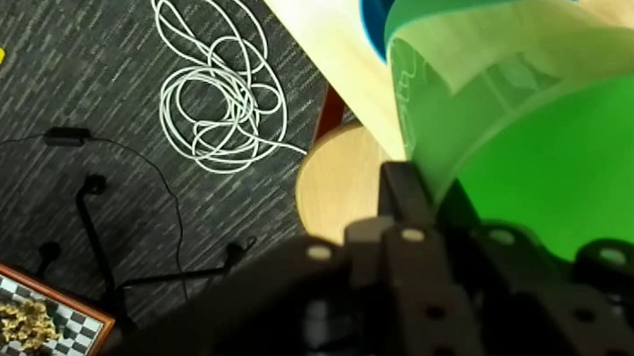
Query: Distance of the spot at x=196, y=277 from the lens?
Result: 208.7 centimeters.
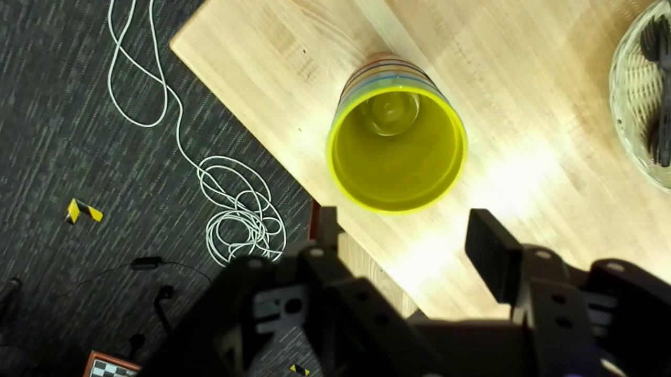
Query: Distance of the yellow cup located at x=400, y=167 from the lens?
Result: 31.1 centimeters.
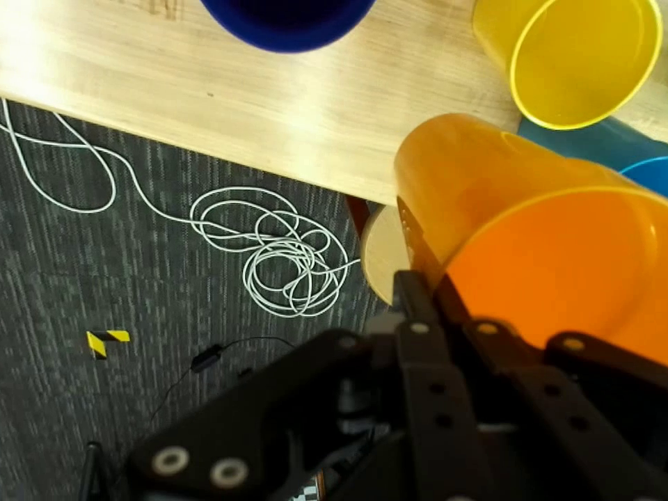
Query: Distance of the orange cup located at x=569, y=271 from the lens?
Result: 20.5 centimeters.
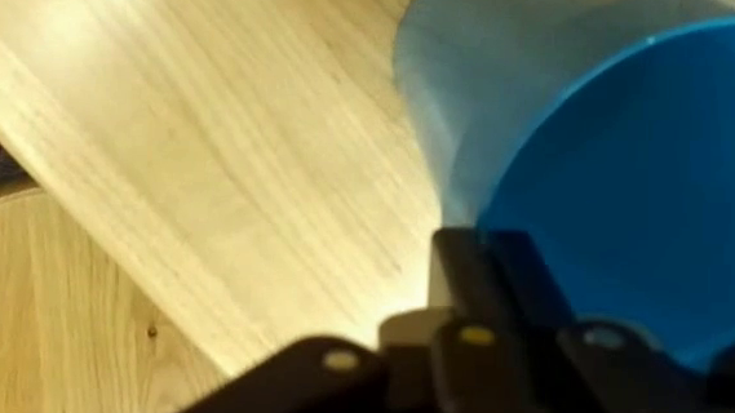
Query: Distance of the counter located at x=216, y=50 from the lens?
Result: 30.1 centimeters.
